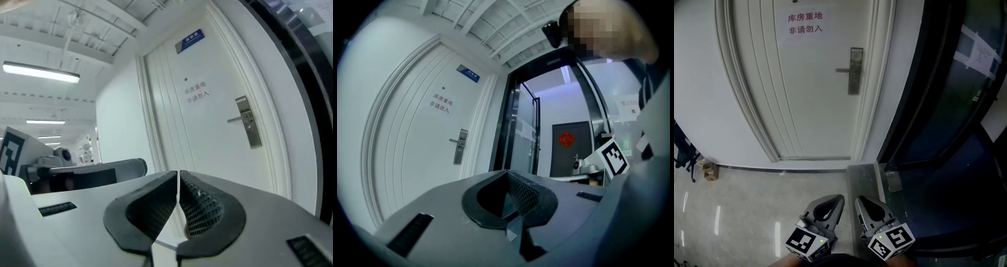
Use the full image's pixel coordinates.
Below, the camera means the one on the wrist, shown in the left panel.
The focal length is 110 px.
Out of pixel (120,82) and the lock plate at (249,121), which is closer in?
The lock plate at (249,121)
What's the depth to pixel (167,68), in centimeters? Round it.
~96 cm
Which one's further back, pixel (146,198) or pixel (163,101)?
Pixel (163,101)
